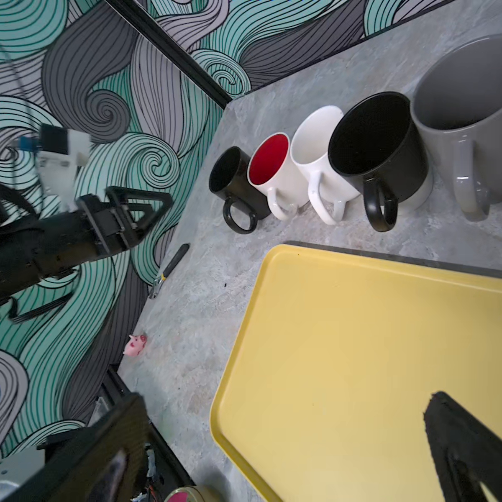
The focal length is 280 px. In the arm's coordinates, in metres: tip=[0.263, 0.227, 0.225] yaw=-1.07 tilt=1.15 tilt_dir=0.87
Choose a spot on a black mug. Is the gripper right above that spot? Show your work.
Black mug: at (360, 147)
Where the gripper would land: (439, 420)
Error right in the picture ≈ 0.001 m
Error up in the picture ≈ 0.251 m
Picture right, in the arm's axes = (cos(yaw), sin(yaw)) = (cos(-1.07), sin(-1.07)) = (0.480, -0.877)
Picture up, in the arm's axes = (-sin(yaw), cos(yaw)) = (0.877, 0.480)
Move = error right × picture right + error up × picture up = 0.001 × (0.480, -0.877) + 0.251 × (0.877, 0.480) = (0.221, 0.120) m
Goal = tip + move = (0.263, 0.227) + (0.221, 0.120) = (0.484, 0.347) m
Distance to move = √(0.221² + 0.120²) = 0.251 m
Lined up (within 0.02 m)? 0.251 ≥ 0.02, so no
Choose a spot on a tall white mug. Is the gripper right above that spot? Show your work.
Tall white mug: at (329, 187)
Where the gripper would land: (439, 420)
Error right in the picture ≈ -0.052 m
Error up in the picture ≈ 0.237 m
Picture right, in the arm's axes = (cos(yaw), sin(yaw)) = (cos(-1.07), sin(-1.07)) = (0.480, -0.877)
Picture up, in the arm's axes = (-sin(yaw), cos(yaw)) = (0.877, 0.480)
Move = error right × picture right + error up × picture up = -0.052 × (0.480, -0.877) + 0.237 × (0.877, 0.480) = (0.183, 0.159) m
Goal = tip + move = (0.263, 0.227) + (0.183, 0.159) = (0.446, 0.386) m
Distance to move = √(0.183² + 0.159²) = 0.242 m
Lined up (within 0.02 m)? 0.242 ≥ 0.02, so no
